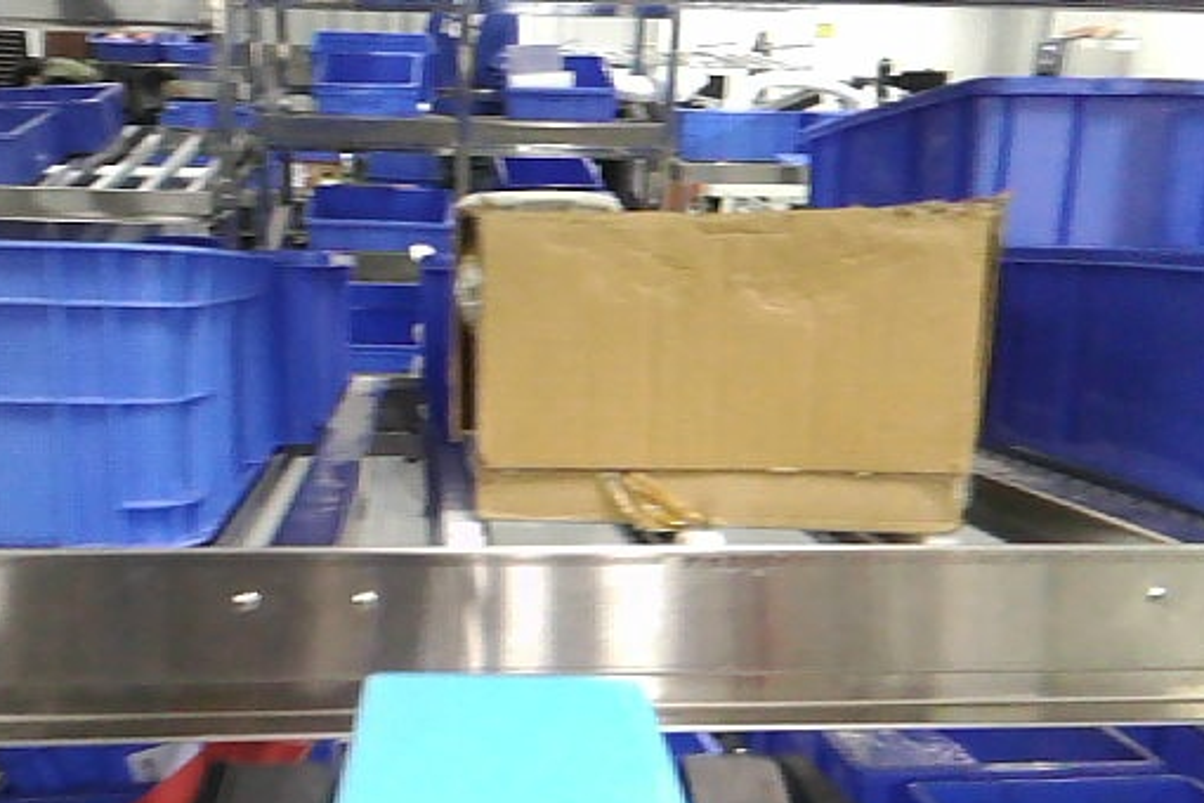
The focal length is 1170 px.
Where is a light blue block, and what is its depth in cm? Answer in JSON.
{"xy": [513, 766], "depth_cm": 9.9}
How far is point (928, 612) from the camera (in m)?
0.632
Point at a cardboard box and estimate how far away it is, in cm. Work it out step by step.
Position in the image: (725, 355)
Endpoints: (452, 369), (985, 369)
Size in pixels = 985 - 452 = 533 px
Actual size ≈ 34.4 cm
Distance = focal length · actual size / size in pixels = 1170 · 34.4 / 533 = 75.5 cm
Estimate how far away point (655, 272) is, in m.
0.696
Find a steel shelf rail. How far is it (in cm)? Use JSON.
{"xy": [501, 624], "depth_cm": 60.6}
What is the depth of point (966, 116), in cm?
106.6
